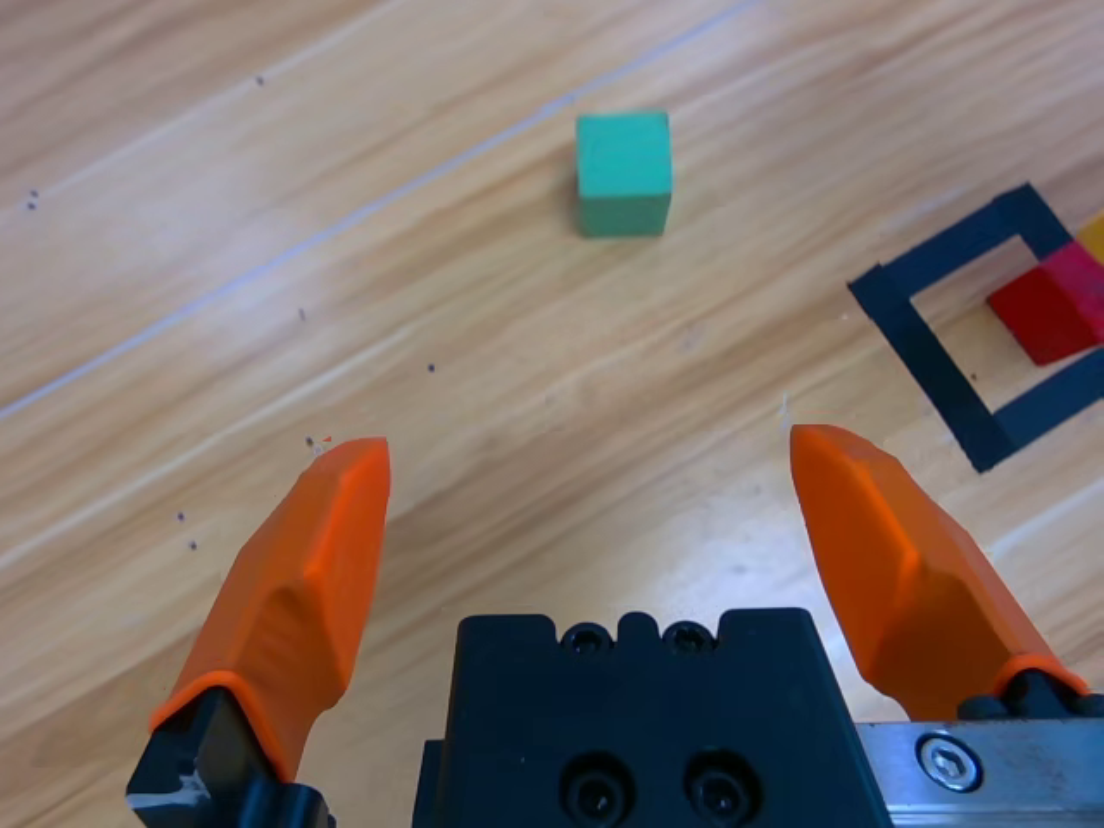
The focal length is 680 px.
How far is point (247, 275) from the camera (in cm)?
33.8
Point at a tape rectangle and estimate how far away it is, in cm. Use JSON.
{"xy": [932, 354], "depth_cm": 30.9}
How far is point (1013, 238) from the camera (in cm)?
31.6
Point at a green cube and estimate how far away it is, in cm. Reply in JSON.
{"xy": [623, 173], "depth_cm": 29.1}
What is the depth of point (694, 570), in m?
0.299
